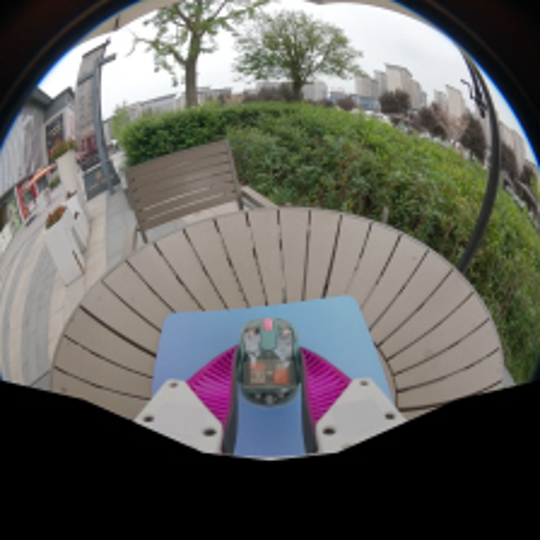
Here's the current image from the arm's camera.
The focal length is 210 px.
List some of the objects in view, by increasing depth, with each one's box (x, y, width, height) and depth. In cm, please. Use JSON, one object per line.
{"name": "blue mouse pad", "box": [152, 297, 241, 161], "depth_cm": 24.3}
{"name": "brown slatted chair", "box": [125, 140, 118, 106], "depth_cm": 75.1}

